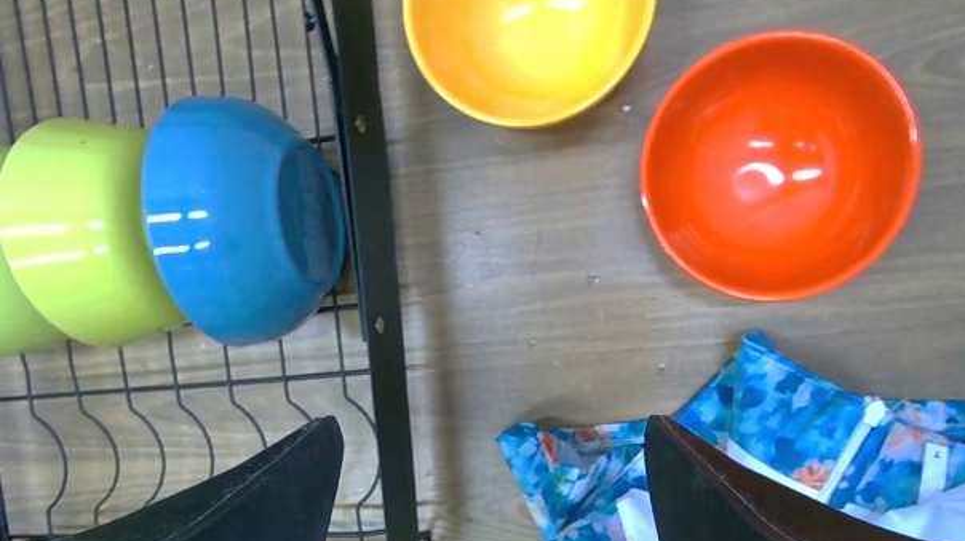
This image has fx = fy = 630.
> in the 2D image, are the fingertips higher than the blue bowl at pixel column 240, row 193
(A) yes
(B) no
(B) no
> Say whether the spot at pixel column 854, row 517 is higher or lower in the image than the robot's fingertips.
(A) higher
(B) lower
(B) lower
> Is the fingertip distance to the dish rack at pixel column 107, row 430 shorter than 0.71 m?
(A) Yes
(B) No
(A) Yes
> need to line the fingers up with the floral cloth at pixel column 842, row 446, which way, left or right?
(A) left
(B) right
(B) right
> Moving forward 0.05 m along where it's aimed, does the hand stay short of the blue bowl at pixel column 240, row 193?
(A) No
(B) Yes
(B) Yes
